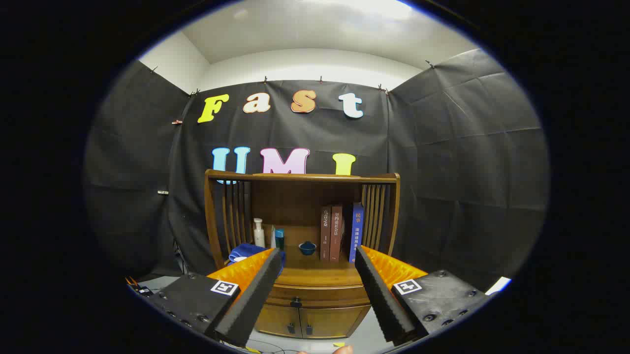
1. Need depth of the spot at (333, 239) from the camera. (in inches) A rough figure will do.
22 in
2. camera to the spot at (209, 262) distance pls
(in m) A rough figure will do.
1.01 m
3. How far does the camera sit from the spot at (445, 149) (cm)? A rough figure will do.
67 cm
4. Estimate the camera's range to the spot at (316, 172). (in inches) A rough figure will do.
41 in
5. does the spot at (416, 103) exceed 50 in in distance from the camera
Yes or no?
no
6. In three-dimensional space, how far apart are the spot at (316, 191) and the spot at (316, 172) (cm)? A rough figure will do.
33 cm
